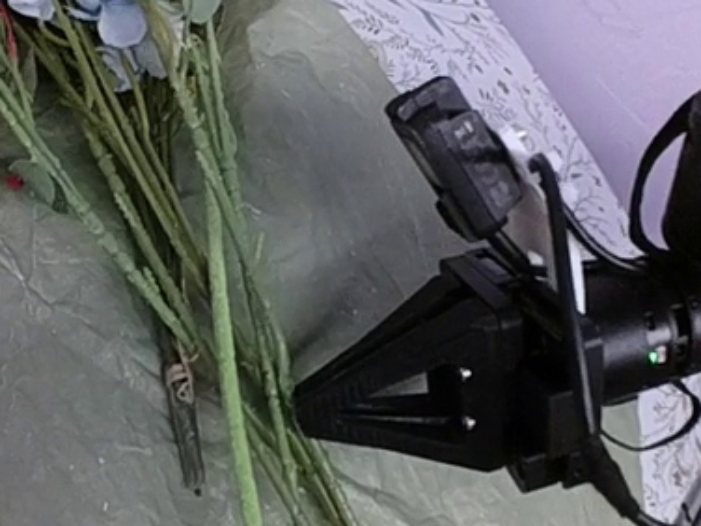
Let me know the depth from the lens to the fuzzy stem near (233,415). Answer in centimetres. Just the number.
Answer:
21.0
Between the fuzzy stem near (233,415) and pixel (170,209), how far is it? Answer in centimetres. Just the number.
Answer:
8.6
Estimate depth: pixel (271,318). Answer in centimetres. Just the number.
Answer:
26.4
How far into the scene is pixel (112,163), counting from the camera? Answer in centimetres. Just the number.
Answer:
24.0
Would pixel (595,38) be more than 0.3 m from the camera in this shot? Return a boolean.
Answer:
True
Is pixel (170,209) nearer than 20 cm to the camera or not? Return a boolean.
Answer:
False
